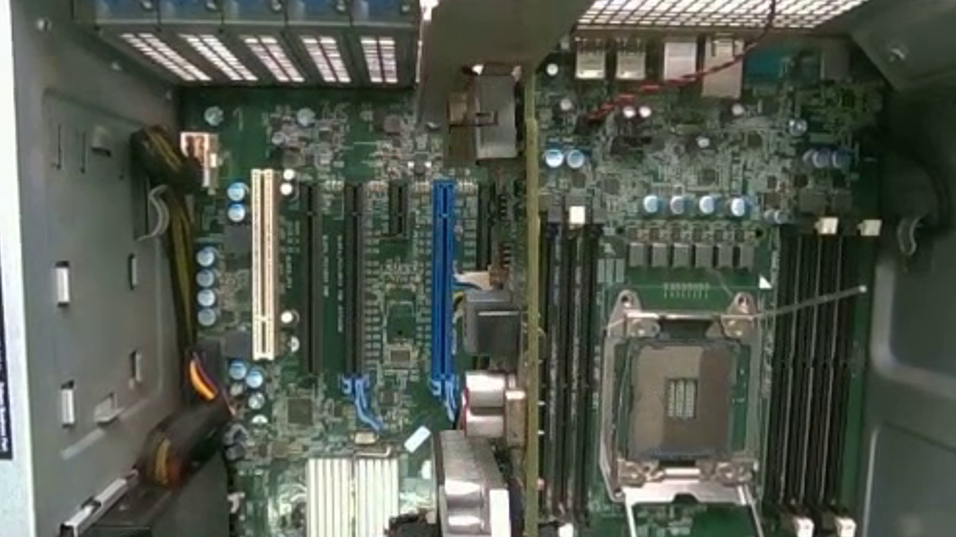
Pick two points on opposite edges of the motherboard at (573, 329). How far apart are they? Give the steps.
Actual size ≈ 31.5 cm
Endpoints: (198, 319), (860, 338)
Size in the image = √((860 - 198)² + (338 - 319)²) = 662 px
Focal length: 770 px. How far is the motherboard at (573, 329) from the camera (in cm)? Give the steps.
Depth = focal length · actual size / size in the image = 770 · 31.5 / 662 = 36.6 cm
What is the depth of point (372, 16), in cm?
24.2
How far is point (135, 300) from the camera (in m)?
0.302
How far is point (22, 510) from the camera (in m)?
0.220
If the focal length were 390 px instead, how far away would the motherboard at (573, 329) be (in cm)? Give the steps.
Depth = focal length · actual size / size in the image = 390 · 31.5 / 662 = 18.6 cm
